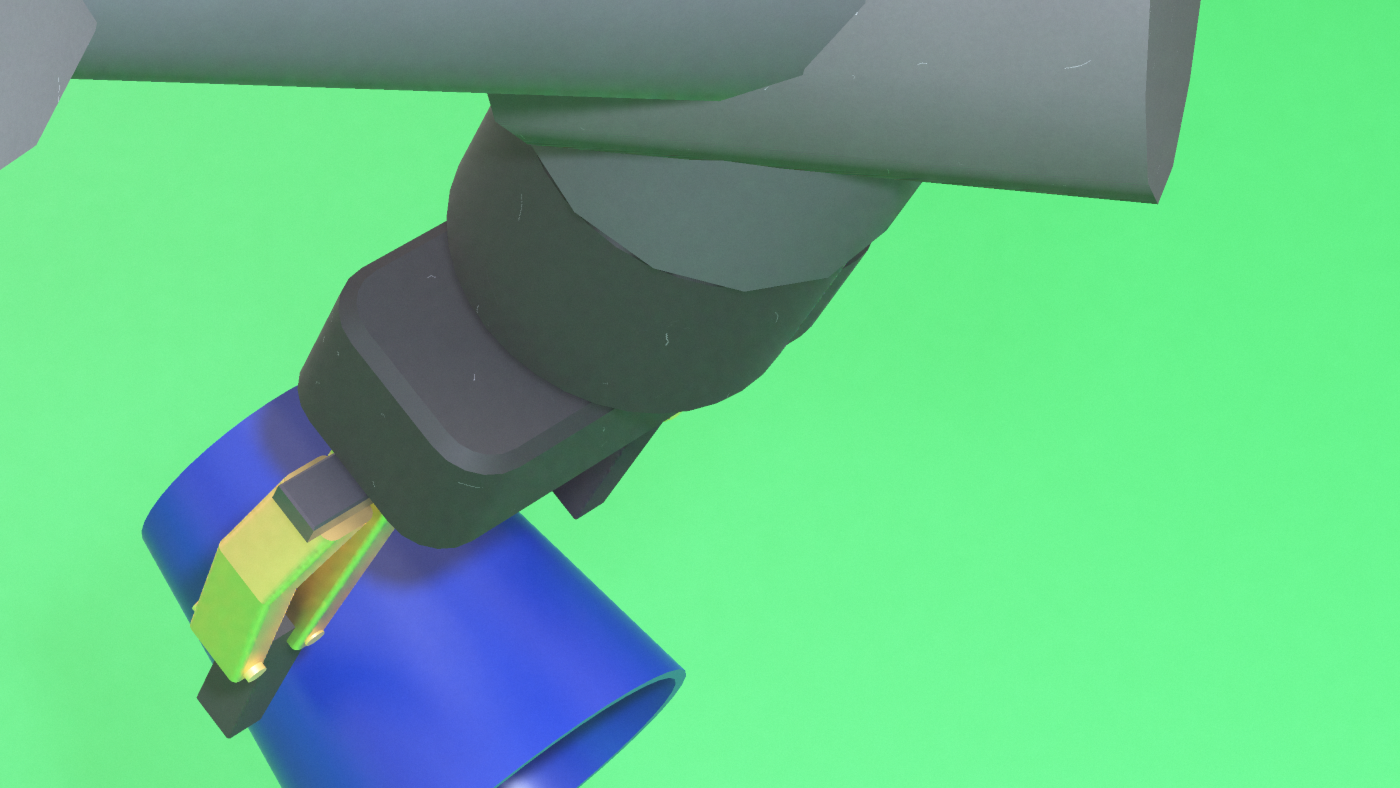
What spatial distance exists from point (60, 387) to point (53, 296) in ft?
0.484

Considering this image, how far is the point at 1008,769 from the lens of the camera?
146.8 cm

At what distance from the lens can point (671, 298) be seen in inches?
24.49

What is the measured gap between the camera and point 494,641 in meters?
0.769

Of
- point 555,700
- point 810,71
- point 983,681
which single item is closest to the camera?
point 810,71

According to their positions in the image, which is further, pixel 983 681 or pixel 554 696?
pixel 983 681

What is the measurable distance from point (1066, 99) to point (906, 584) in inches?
44.01

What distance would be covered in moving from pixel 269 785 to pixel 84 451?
0.384 meters

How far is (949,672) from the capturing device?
5.105 ft

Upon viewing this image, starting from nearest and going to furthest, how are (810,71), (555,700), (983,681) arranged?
(810,71)
(555,700)
(983,681)

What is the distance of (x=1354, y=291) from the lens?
206.9 centimetres

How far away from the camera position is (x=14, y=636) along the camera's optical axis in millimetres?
1563

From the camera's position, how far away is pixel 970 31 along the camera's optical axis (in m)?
0.533

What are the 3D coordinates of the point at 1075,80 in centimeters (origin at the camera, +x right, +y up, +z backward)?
(5.5, 4.6, -53.3)

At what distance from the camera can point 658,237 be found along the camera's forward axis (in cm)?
60.5

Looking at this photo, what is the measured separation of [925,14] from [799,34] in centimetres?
1.9

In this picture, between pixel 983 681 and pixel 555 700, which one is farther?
pixel 983 681

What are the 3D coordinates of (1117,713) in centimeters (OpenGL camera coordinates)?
(17.6, -13.5, -152.2)

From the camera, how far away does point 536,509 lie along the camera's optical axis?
171.8 cm

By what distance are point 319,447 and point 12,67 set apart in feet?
1.195

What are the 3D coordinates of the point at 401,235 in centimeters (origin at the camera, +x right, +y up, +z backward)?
(-17.5, 9.3, -211.5)

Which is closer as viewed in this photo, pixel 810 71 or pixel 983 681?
pixel 810 71

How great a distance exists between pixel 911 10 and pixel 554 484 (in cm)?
17.5
